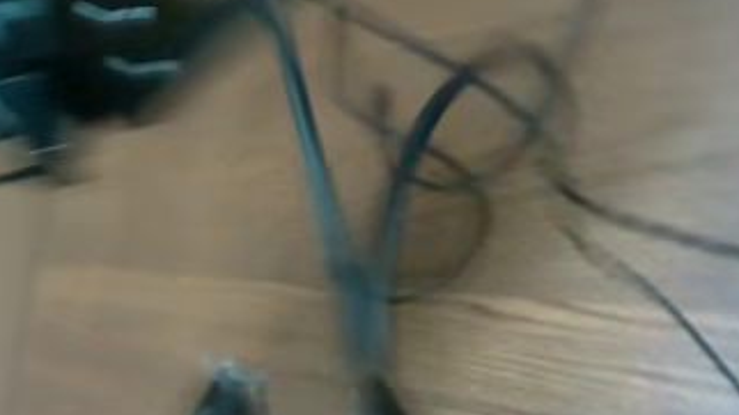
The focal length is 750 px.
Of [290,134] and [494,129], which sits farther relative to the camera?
[290,134]

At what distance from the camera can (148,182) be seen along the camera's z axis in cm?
87.2

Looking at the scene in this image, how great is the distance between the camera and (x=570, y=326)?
509mm

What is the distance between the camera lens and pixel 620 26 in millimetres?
524

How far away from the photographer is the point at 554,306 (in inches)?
20.41

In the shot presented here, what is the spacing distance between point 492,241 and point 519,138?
7.9cm

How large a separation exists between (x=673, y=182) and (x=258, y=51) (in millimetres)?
459

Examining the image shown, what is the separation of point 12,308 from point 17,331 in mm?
32

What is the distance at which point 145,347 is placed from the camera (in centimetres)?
80.6

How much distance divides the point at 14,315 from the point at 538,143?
769mm

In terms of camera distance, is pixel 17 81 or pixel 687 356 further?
pixel 687 356

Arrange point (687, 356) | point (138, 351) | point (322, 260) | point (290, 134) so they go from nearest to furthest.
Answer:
point (687, 356) < point (322, 260) < point (290, 134) < point (138, 351)

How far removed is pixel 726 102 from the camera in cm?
47.1

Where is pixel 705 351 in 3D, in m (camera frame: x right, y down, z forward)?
(0.194, 0.082, 0.455)

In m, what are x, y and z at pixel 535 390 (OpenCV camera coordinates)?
(0.109, 0.120, 0.516)

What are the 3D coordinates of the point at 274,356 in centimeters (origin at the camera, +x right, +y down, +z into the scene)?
(-8.6, 13.2, 67.7)

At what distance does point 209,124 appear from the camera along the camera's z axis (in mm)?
813

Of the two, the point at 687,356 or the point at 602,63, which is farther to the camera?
the point at 602,63

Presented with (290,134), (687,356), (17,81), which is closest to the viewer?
(17,81)

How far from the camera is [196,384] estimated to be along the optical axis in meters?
0.740

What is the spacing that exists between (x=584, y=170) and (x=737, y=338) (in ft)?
0.460

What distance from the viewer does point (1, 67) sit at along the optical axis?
8.72 inches
